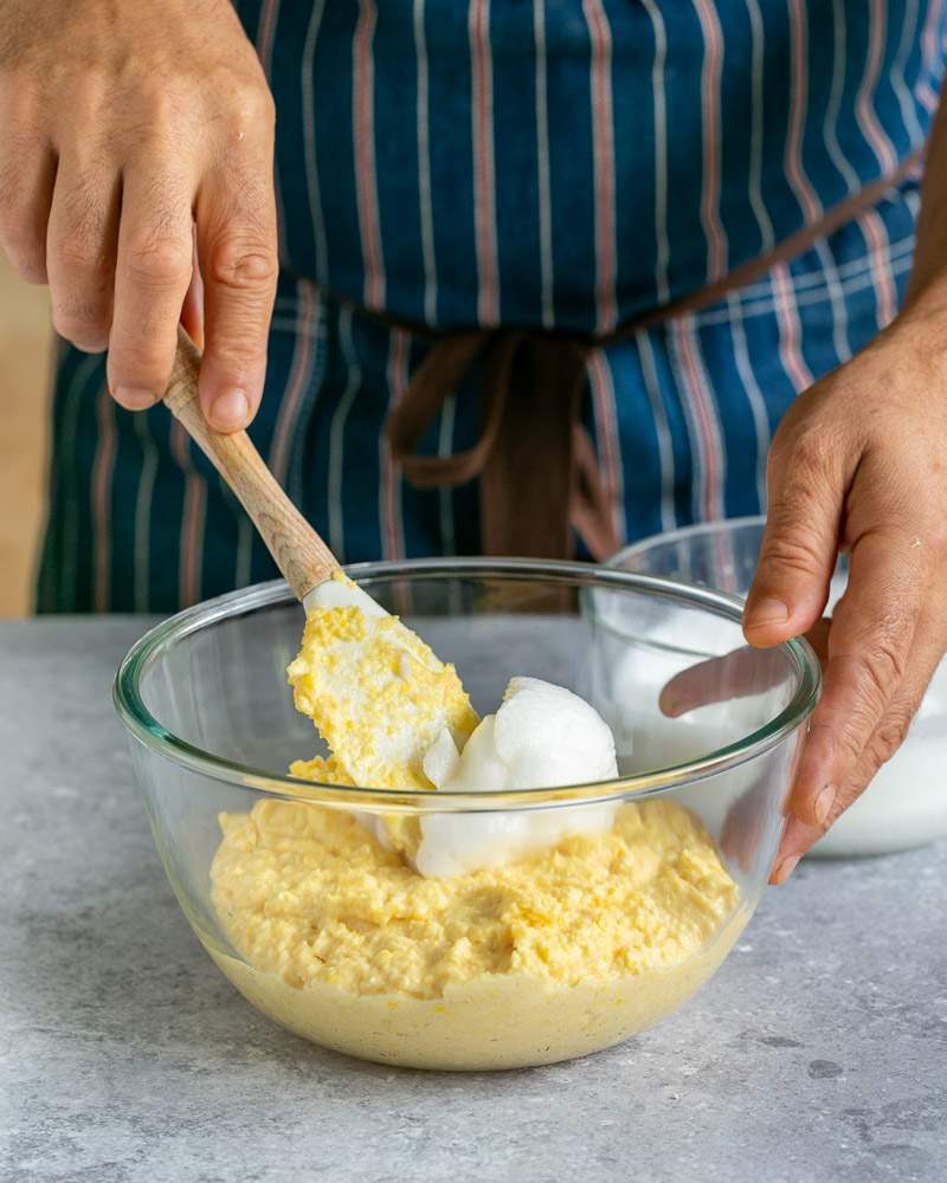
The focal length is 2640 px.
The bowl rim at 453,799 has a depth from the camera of 752 mm.
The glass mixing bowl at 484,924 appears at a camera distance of 785 mm.
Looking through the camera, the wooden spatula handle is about 870 mm away.
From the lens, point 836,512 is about 854 mm away.
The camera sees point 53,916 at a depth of 910 mm.
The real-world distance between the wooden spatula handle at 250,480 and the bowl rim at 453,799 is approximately 167 mm.
